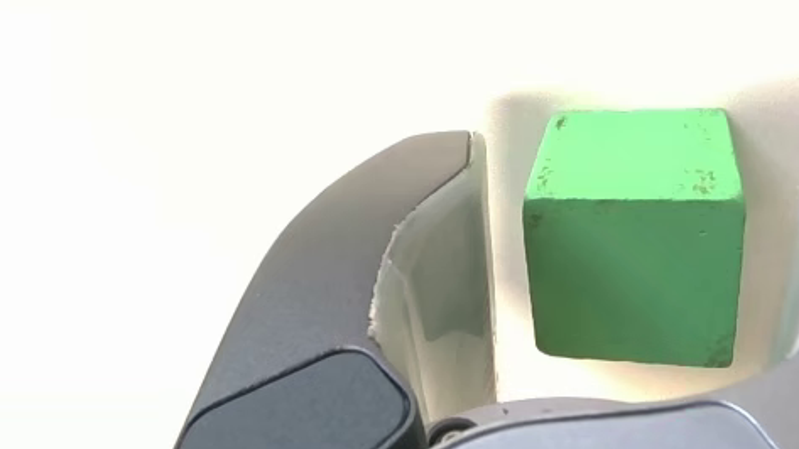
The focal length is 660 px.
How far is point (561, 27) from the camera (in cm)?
14.6
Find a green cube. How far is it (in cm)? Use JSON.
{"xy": [635, 206], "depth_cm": 11.0}
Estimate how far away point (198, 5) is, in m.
0.16
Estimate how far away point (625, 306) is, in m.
0.12
